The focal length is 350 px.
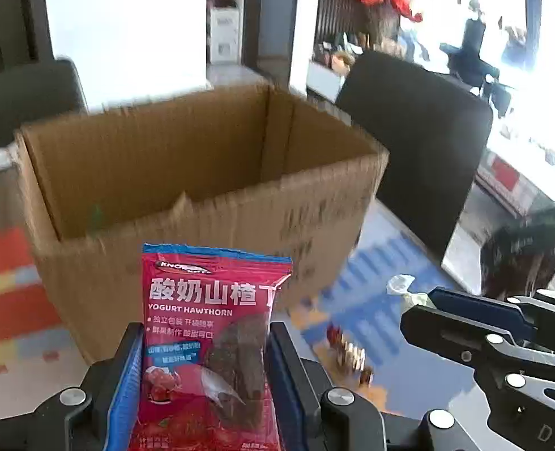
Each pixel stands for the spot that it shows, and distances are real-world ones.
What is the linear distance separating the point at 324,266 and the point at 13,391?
278 millimetres

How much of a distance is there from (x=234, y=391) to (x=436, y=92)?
2.442 feet

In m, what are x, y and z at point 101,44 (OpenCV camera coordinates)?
(-0.608, -0.683, 1.033)

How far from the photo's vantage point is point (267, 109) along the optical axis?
1.079 feet

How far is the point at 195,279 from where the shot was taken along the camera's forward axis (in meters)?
0.117

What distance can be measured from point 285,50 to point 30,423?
354.7cm

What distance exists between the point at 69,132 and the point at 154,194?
106 millimetres

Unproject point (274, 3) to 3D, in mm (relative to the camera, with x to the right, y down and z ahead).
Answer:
(79, -2175, 2931)

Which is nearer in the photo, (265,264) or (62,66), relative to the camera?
(265,264)

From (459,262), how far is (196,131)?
159.8cm

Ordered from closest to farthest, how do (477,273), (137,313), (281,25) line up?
(137,313)
(477,273)
(281,25)

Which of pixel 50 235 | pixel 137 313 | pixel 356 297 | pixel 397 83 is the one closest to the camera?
pixel 137 313

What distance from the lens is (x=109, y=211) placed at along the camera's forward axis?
0.292 meters

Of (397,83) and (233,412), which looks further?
(397,83)

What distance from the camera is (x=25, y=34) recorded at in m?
0.922

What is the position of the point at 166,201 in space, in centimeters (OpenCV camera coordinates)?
(-10.8, -2.4, 32.7)

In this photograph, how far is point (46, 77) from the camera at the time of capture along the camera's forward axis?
534 millimetres

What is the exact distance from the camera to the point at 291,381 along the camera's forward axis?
0.294ft

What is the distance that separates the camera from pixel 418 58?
3119 mm

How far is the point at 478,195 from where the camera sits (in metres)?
1.996

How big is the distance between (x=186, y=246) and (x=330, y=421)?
0.076 meters

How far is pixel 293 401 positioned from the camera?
0.082 meters

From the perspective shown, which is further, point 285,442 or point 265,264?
point 265,264
